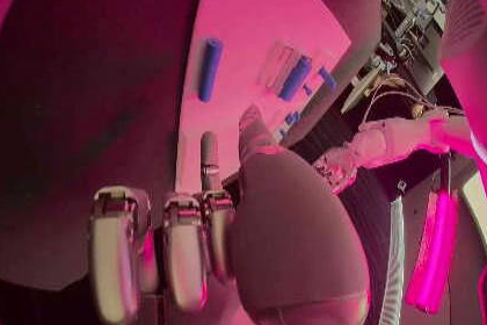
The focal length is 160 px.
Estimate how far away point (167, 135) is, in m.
0.169
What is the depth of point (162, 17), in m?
0.078
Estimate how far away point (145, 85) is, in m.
0.107
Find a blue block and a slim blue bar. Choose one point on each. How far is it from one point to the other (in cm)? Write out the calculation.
Blue block: pixel (296, 78), depth ~ 19.7 cm
Slim blue bar: pixel (209, 69), depth ~ 12.0 cm
Offset in the image plane ~ 11.1 cm
Depth offset = 19.7 - 12.0 = 7.7 cm
Straight-line distance = sqrt(offset in the image plane**2 + depth offset**2) = sqrt(11.1**2 + 7.7**2) = 13.5 cm
